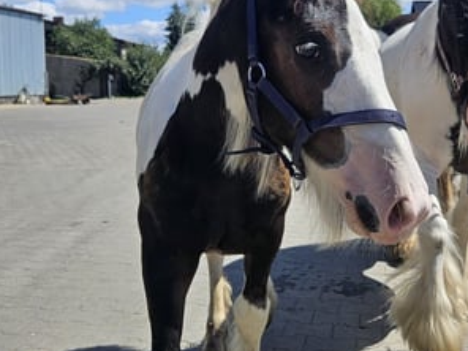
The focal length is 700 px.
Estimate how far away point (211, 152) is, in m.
1.73
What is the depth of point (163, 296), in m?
1.73
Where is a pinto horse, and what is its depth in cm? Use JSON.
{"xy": [454, 124], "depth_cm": 275.2}
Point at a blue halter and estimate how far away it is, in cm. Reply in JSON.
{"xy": [288, 109], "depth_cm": 152.2}
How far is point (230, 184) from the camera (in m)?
1.75
